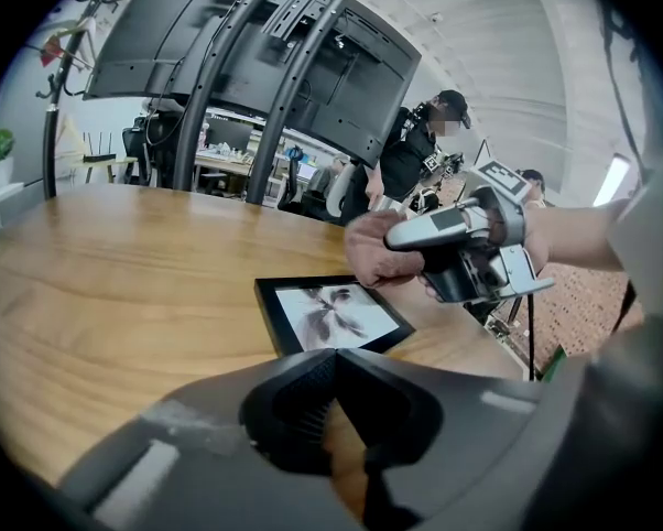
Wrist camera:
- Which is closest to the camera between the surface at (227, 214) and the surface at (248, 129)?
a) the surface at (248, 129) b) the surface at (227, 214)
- b
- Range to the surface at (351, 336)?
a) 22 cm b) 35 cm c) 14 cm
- c
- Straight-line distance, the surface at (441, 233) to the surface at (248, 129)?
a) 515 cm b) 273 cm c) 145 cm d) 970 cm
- b
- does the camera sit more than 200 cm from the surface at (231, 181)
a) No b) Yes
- b
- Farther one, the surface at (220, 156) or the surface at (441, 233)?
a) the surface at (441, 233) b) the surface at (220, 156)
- b
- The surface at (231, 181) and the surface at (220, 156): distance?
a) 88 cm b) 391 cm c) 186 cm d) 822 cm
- a
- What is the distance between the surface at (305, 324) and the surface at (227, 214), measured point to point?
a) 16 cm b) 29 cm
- b
